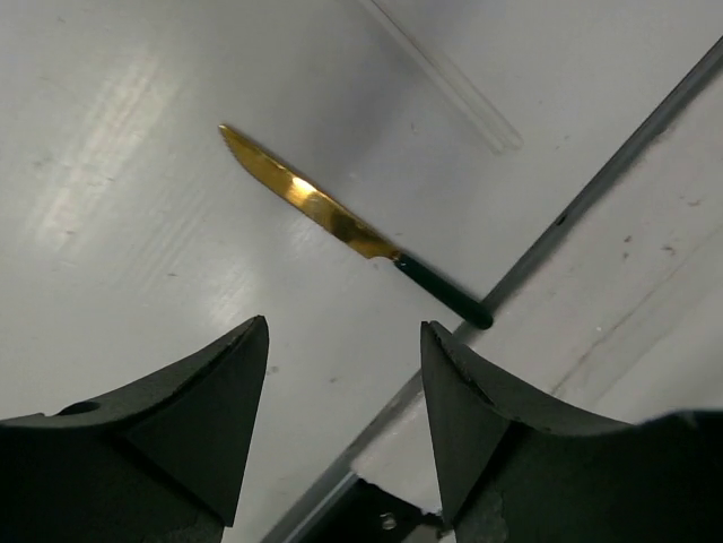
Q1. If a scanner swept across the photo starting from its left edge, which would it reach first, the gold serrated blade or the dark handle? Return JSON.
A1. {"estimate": "the gold serrated blade"}

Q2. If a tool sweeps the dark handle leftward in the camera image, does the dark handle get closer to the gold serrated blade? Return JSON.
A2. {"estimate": "yes"}

